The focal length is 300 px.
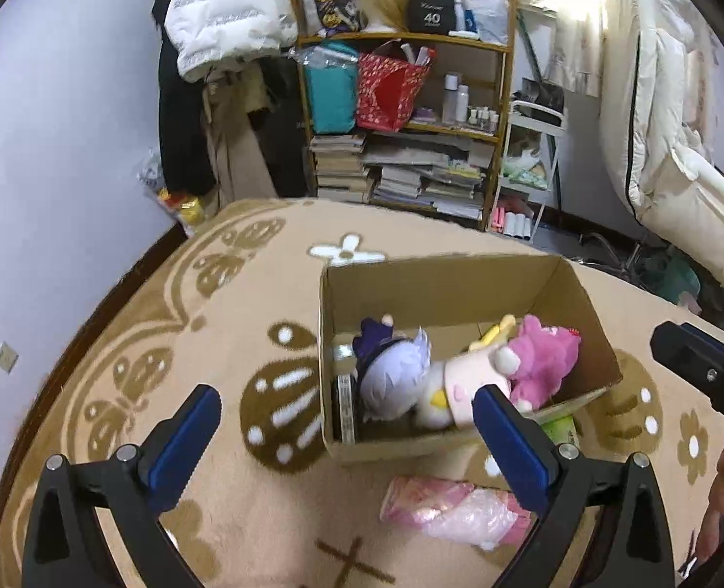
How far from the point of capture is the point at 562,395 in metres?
0.252

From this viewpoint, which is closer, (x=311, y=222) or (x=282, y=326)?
(x=282, y=326)

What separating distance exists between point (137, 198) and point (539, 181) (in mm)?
1477

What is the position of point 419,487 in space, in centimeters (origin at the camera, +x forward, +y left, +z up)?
(21.1, -5.0, -16.0)

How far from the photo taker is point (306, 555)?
7.19 inches

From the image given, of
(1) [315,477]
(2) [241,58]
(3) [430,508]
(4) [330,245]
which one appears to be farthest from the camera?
(2) [241,58]

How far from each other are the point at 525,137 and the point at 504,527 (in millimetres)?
1188

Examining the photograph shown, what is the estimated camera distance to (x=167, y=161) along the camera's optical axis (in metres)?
0.820

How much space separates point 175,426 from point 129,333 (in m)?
0.394

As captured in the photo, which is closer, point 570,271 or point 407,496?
point 407,496

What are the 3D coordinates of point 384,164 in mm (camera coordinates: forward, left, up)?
(1034, -86, 474)

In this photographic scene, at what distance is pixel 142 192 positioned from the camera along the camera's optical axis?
0.909m

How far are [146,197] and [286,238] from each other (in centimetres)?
93.1

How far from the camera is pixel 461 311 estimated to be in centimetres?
31.3

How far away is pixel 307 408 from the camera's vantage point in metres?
0.276

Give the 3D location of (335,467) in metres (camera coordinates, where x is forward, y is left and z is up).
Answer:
(0.240, 0.022, -0.156)

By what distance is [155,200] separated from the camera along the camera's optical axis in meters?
0.983

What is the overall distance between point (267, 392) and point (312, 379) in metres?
0.048

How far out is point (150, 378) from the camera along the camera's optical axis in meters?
0.293

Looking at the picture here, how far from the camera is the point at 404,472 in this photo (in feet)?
0.777

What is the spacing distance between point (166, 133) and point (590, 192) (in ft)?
5.648

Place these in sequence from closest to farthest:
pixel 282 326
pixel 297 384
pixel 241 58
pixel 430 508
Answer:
1. pixel 430 508
2. pixel 297 384
3. pixel 282 326
4. pixel 241 58
